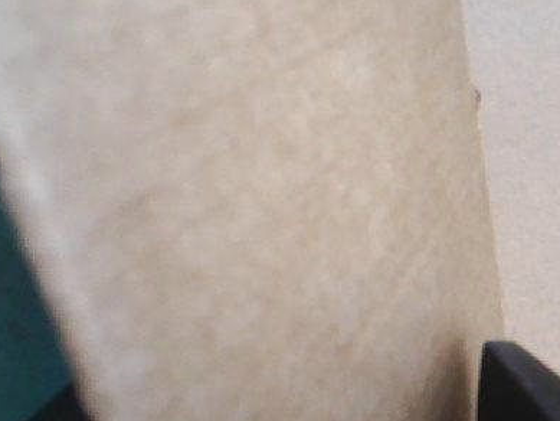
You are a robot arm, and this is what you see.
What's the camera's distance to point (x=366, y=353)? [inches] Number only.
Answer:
3.9
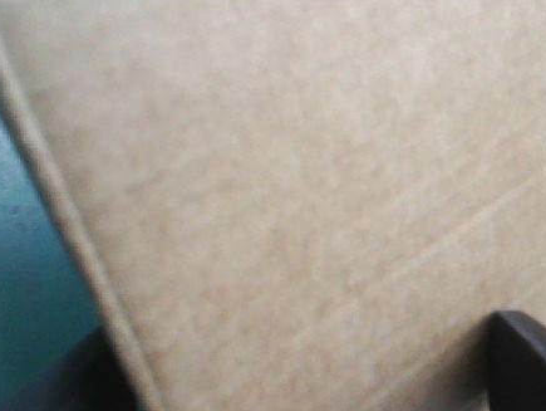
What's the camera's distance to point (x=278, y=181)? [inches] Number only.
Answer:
3.2
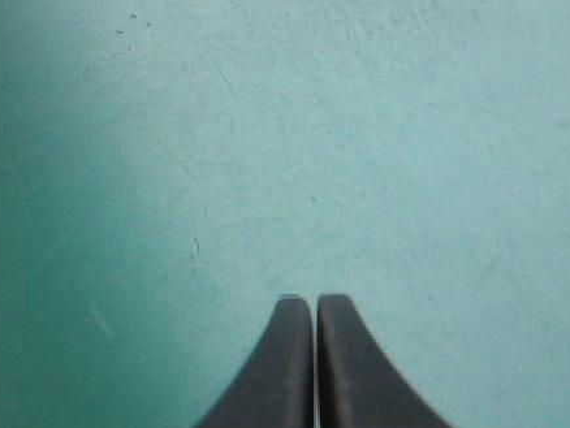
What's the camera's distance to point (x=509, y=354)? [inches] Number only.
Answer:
12.0
